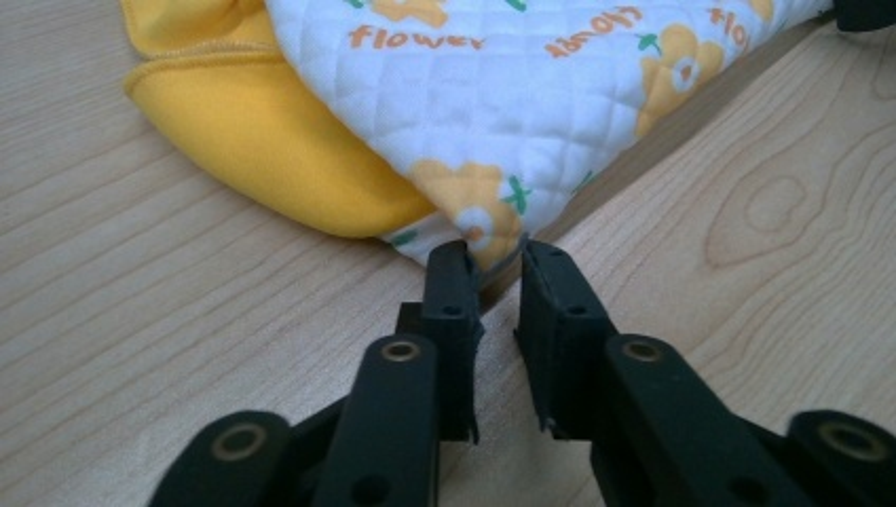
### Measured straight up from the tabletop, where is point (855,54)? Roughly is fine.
0 cm

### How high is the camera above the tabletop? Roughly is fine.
11 cm

